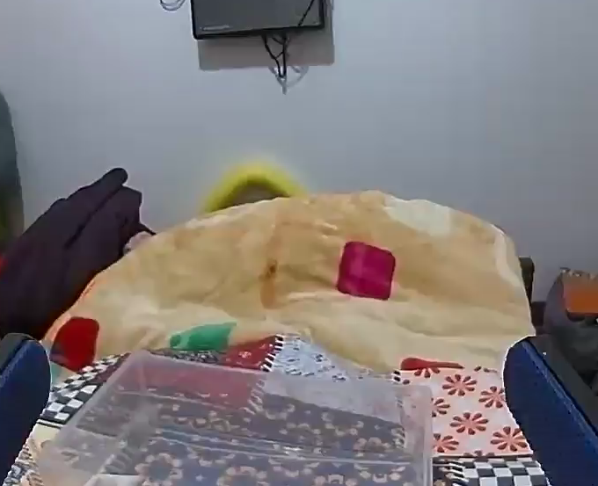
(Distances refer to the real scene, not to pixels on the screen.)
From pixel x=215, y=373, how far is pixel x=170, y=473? Pixel x=170, y=473 lies at a distance from pixel x=215, y=373 of about 95 mm.
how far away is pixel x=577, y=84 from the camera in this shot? The distance from the camera to pixel x=577, y=84 is 1441 mm.
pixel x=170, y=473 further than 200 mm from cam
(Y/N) Y
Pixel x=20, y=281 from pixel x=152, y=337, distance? The 3D distance between pixel x=20, y=281 and pixel x=152, y=337 comes to 347 mm.
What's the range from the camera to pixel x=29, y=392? As far as I can tell, pixel x=29, y=392 is 99 mm from the camera.
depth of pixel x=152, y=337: From the viewpoint of this photo, pixel x=152, y=337 is 771 mm away.
